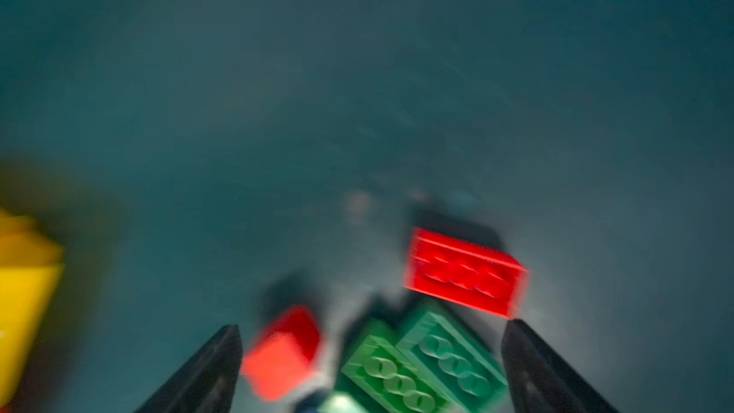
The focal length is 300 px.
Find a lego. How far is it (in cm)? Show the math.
Position in the image: (465, 277)
Opposite edges: (408, 256), (524, 291)
Size in pixels = √((524 − 408)² + (291 − 256)²) = 121 px
True size ≈ 7.1 cm
Distance from the camera = focal length × true size / size in pixels = 300 × 7.1 / 121 = 17.6 cm
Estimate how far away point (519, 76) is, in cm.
18.8
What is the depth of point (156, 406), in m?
0.064
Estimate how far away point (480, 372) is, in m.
0.189
